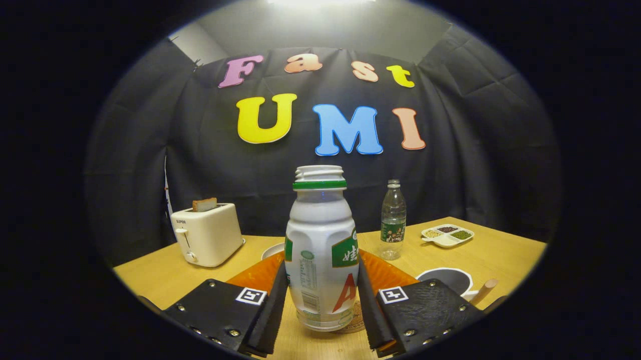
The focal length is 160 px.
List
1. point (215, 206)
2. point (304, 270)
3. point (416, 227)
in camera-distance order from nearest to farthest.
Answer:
point (304, 270), point (215, 206), point (416, 227)

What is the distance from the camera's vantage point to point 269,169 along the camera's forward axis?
27.55 inches

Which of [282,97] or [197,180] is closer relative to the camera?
[197,180]

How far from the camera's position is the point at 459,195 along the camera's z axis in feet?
2.456

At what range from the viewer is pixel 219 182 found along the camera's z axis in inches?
25.55

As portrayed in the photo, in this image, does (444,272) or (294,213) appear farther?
(444,272)

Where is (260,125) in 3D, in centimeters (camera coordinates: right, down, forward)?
(-31.0, -33.2, 69.4)

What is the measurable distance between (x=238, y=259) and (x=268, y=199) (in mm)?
382

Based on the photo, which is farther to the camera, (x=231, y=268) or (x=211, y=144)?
(x=211, y=144)

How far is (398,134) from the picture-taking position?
2.622ft

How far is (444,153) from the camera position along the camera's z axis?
0.784m

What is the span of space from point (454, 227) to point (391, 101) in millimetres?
844

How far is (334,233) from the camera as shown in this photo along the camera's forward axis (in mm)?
94

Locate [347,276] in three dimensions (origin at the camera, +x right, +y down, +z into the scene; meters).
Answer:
(0.015, 0.070, 0.095)

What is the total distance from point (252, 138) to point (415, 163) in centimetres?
86.5

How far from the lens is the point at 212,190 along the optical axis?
2.103 feet

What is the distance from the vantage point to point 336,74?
0.763 metres

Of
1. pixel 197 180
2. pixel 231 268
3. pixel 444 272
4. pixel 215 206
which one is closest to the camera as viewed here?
pixel 444 272

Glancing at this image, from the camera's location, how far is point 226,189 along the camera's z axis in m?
0.658

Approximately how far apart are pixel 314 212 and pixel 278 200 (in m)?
0.640

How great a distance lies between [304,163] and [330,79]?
1.970ft

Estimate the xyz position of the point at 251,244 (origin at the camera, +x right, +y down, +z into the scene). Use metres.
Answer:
(-0.249, 0.225, 0.483)

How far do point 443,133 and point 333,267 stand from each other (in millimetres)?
1093
